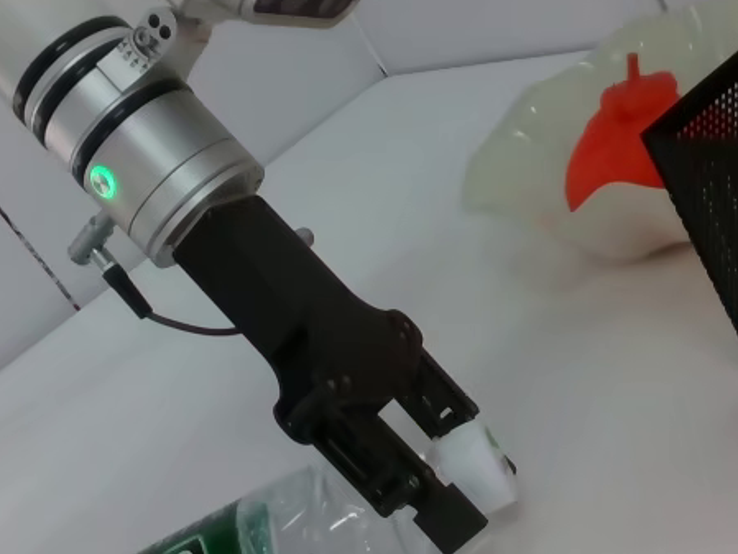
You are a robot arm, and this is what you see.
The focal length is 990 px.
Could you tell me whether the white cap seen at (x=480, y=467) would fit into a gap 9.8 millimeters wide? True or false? false
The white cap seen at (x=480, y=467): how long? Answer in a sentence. Along its longest axis, the white cap seen at (x=480, y=467) measures 3.1 centimeters.
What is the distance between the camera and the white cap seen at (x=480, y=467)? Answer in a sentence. The white cap seen at (x=480, y=467) has a depth from the camera of 35.0 centimeters.
